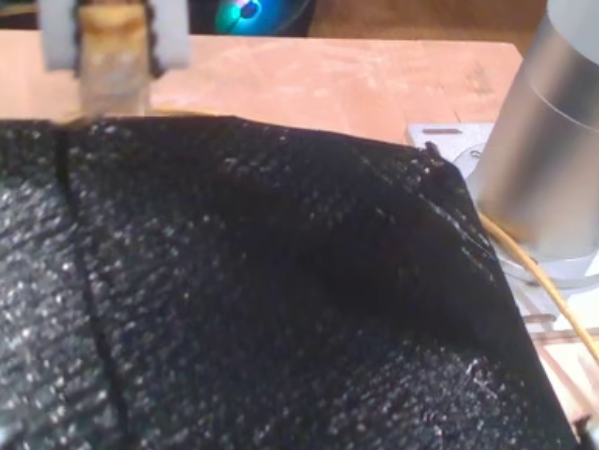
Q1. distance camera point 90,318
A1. 42.0 cm

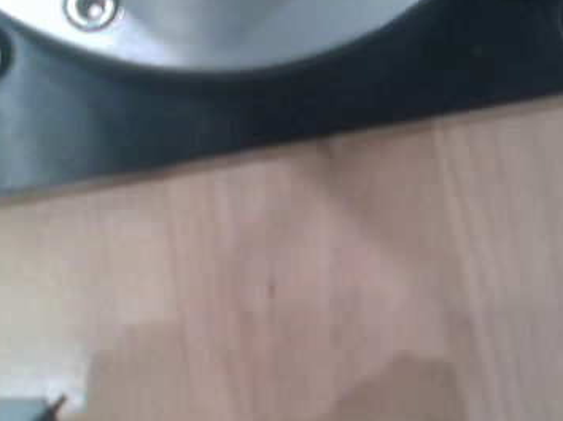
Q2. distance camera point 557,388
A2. 17.3 cm

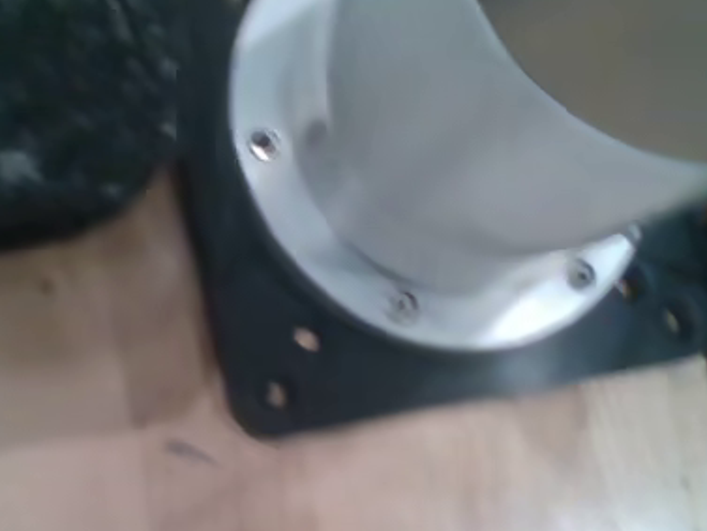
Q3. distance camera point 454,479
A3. 30.5 cm

